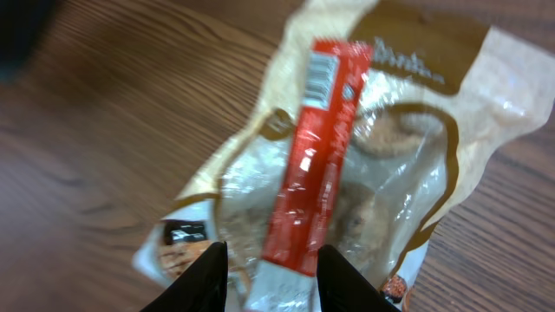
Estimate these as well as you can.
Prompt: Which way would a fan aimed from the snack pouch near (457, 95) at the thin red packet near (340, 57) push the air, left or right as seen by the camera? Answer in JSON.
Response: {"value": "left"}

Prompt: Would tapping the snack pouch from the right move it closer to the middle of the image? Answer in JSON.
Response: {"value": "yes"}

